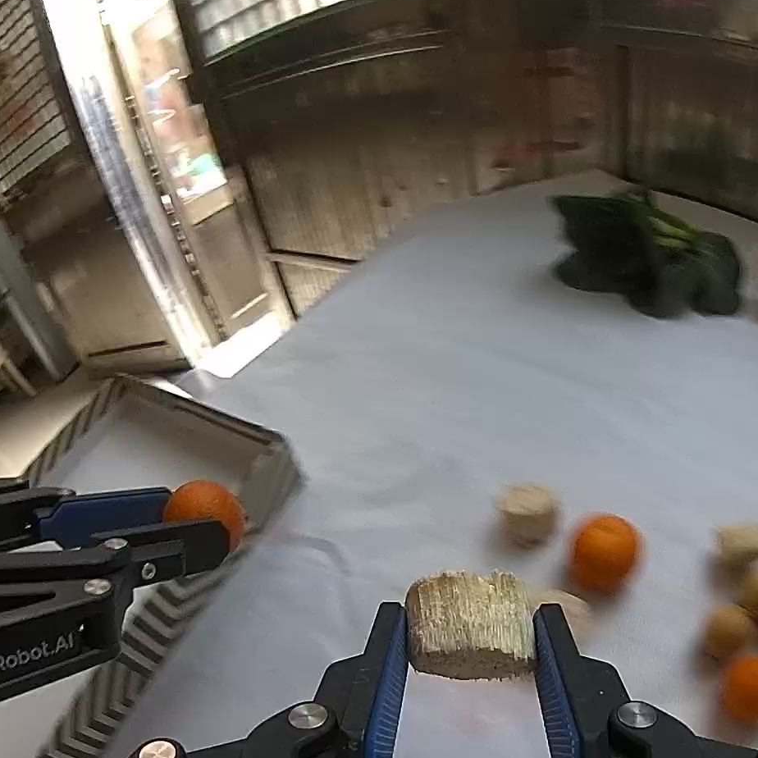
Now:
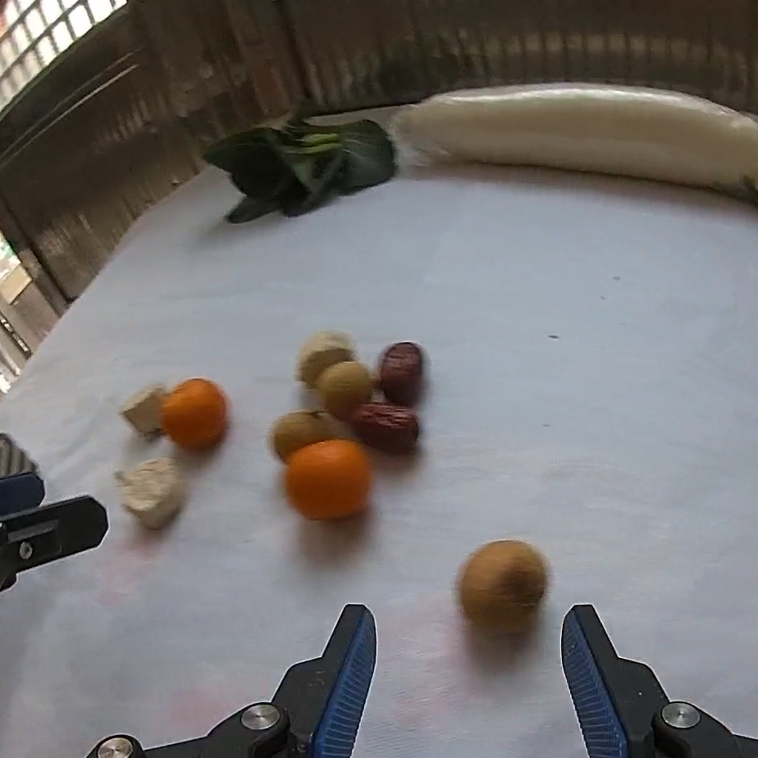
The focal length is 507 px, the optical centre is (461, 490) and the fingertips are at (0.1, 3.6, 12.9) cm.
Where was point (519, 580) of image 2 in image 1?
out of view
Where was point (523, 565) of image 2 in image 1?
out of view
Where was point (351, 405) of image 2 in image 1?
out of view
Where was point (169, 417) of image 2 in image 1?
[587, 554]
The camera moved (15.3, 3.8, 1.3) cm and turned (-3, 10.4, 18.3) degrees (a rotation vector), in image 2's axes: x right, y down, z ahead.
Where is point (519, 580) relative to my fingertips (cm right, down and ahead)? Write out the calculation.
Same point in image 1: out of view, so can't triangulate
Depth by eye ≈ 13.7 cm
Right of the camera = (x - centre x) * depth / focal length = (519 - 461) * 13.7 / 507 = 1.6 cm
Down from the camera = (y - centre y) * depth / focal length = (580 - 490) * 13.7 / 507 = 2.4 cm
From the fingertips = (right, down, depth) - fingertips = (1.6, 2.4, 13.7) - (0.1, 3.6, 12.9) = (1.5, -1.2, 0.8) cm
Between the fingers? maybe
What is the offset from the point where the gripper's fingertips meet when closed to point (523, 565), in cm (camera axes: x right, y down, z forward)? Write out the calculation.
Same point in image 1: out of view, so can't triangulate
Depth by eye ≈ 13.9 cm
Right of the camera = (x - centre x) * depth / focal length = (523 - 461) * 13.9 / 507 = 1.7 cm
Down from the camera = (y - centre y) * depth / focal length = (565 - 490) * 13.9 / 507 = 2.1 cm
From the fingertips = (right, down, depth) - fingertips = (1.7, 2.1, 13.9) - (0.1, 3.6, 12.9) = (1.6, -1.5, 1.0) cm
Between the fingers? maybe
